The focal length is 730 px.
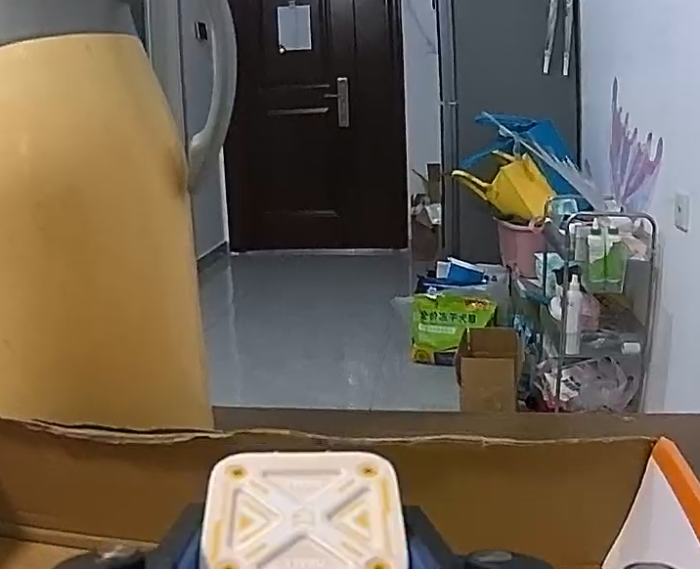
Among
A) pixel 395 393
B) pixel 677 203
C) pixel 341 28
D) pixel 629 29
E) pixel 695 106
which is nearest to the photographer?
pixel 695 106

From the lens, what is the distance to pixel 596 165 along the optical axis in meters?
2.480

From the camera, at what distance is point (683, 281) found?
64.01 inches

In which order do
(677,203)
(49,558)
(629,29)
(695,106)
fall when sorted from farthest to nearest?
1. (629,29)
2. (677,203)
3. (695,106)
4. (49,558)

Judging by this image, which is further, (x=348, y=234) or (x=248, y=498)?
(x=348, y=234)

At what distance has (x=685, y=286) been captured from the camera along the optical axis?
5.275ft

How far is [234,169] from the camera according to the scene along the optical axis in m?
4.677

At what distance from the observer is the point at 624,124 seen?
6.986 ft

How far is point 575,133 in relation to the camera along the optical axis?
109.76 inches

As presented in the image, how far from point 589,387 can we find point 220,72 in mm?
1797

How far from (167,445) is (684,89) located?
5.380ft

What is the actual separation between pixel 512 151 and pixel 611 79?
0.479 meters

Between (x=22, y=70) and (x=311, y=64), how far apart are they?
4345 mm

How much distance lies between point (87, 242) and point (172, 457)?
12.3 centimetres

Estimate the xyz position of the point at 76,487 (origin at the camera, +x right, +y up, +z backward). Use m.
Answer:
(-0.127, -0.094, -0.314)

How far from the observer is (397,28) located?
14.351 feet

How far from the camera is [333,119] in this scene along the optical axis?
4535 millimetres

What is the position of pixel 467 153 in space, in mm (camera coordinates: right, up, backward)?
(468, 524, -2838)

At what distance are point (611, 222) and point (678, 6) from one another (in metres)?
0.594

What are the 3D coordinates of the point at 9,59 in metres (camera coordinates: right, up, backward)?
(-0.178, 0.124, -0.345)

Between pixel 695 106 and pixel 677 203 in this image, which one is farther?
pixel 677 203

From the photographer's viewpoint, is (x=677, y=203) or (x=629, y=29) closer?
(x=677, y=203)

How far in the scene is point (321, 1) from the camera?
4410 millimetres
